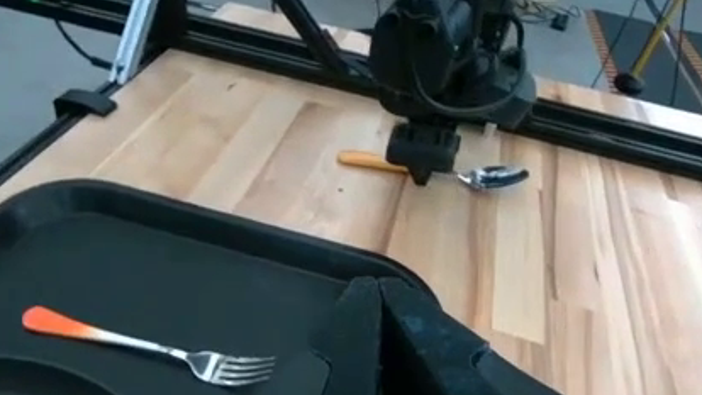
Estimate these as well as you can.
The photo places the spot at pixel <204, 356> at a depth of 0.360 m.
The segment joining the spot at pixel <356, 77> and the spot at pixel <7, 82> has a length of 1.938 m.
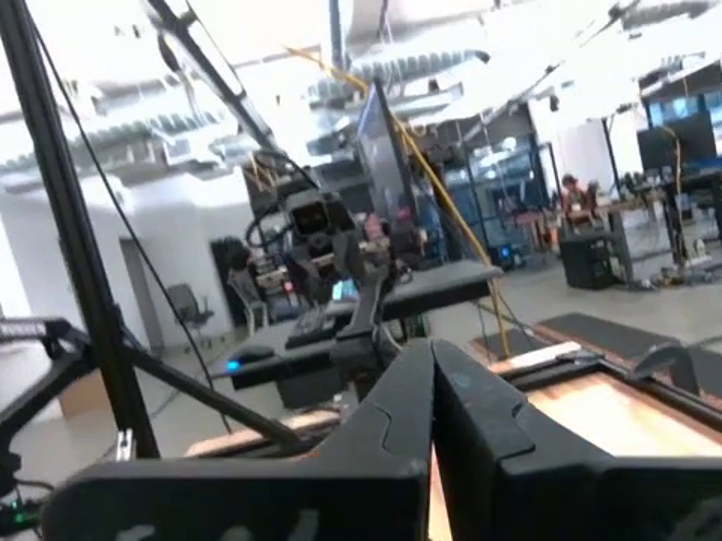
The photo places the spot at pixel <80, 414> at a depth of 5.100 m.
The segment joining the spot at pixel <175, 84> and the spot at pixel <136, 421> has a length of 4.116 m.
